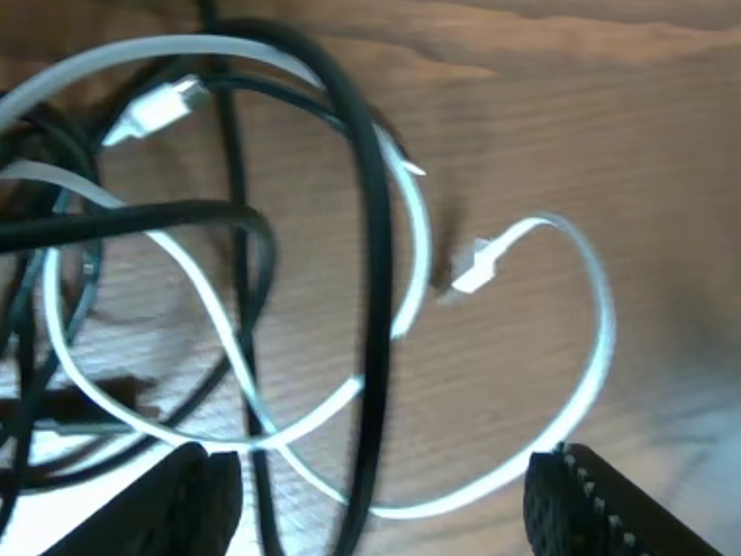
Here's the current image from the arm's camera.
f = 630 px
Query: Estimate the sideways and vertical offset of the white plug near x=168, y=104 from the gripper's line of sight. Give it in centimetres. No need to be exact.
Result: left: 6, then up: 3
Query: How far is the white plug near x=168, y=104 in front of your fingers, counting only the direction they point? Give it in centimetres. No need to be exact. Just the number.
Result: 10
